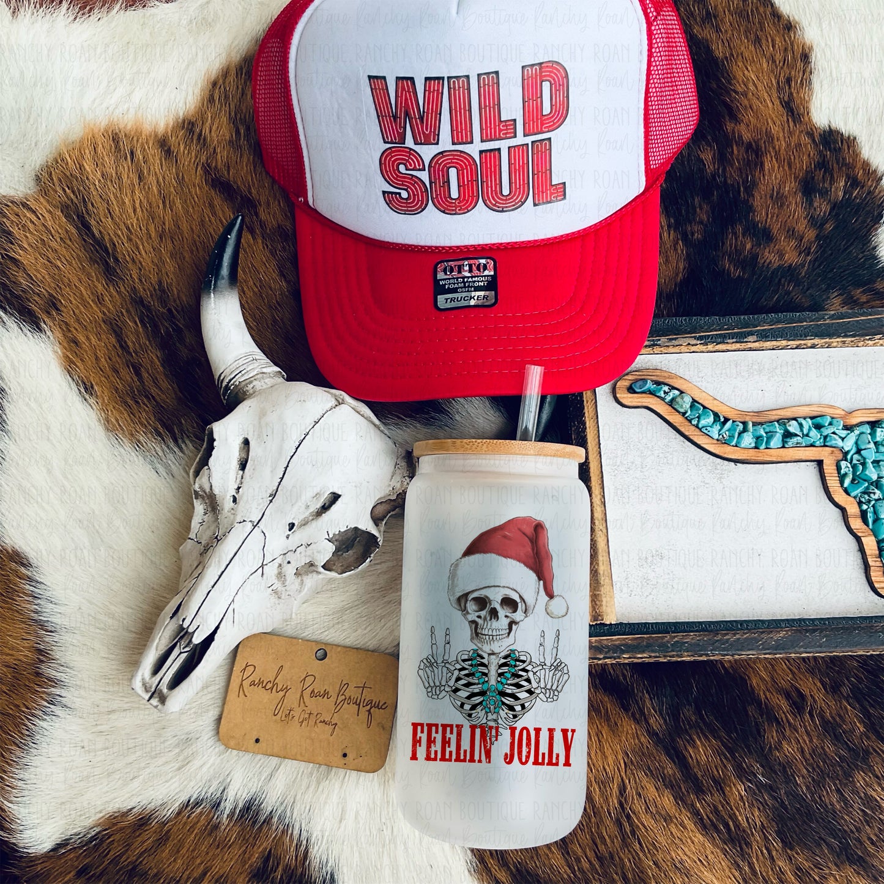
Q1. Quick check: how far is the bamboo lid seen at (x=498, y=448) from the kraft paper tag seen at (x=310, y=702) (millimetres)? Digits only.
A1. 160

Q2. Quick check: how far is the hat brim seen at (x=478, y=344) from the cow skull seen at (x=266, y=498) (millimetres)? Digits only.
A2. 123

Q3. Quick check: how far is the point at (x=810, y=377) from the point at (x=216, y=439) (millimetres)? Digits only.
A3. 291

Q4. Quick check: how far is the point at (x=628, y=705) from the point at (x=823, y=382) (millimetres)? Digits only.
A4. 187

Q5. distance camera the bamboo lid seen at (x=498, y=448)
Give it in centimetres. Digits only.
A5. 40.0

